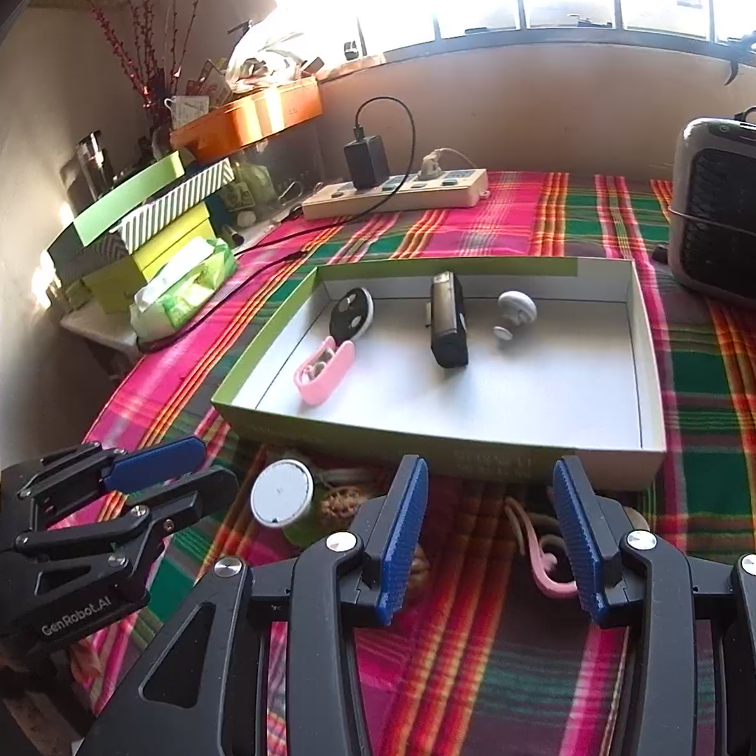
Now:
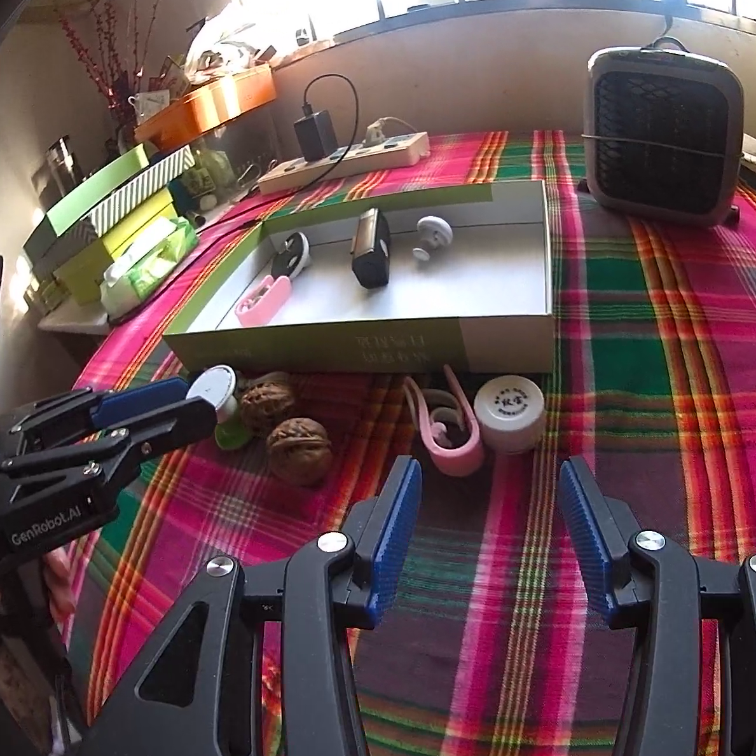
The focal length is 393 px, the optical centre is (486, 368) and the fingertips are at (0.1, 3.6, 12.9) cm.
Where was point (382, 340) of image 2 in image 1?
[484, 457]
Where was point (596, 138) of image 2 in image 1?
[686, 217]
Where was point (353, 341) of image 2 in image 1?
[450, 453]
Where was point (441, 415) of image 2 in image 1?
[548, 544]
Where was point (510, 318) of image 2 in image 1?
[625, 454]
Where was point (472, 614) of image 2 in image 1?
[571, 721]
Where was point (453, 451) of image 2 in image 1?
[566, 585]
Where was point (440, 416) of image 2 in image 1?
[548, 544]
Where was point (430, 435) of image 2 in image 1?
[542, 567]
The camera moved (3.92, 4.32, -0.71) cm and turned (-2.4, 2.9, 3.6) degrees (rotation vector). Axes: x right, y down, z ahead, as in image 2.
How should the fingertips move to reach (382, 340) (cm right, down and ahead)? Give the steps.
Same point in image 1: (484, 457)
Lens distortion: small
Without the rotation = (484, 457) rotated by (2.4, -2.9, -3.6) degrees = (469, 441)
Disparity in y = 441 − 340 = 101 px
Pixels from centre = 441 − 368 = 73 px
Depth = (focal length × move down − pixels from centre × move ahead) ÷ disparity = (393 × 4.32 − 73 × (-0.71)) ÷ 101 = (1697.76 − (-51.83)) ÷ 101 = 1749.59 ÷ 101 = 17.3 cm
Right of the camera = (x − centre x) × depth ÷ focal length = (382 − 486) × 17.3 ÷ 393 = -4.6 cm
Down from the camera = (y − centre y) × depth ÷ focal length = (340 − 368) × 17.3 ÷ 393 = -1.2 cm
Offset = (right, down, depth) − fingertips = (-4.6, -1.2, 17.3) − (0.1, 3.6, 12.9) = (-4.7, -4.8, 4.4) cm
Between the fingers? no
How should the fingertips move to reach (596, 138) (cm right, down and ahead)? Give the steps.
Same point in image 1: (686, 217)
Lens distortion: too large to triangulate
Depth ≈ 23.5 cm
Right of the camera ≈ 7.8 cm
Down from the camera ≈ -16.2 cm
Offset = (right, down, depth) − fingertips = (7.8, -16.2, 23.5) − (0.1, 3.6, 12.9) = (7.7, -19.8, 10.6) cm
Between the fingers? no
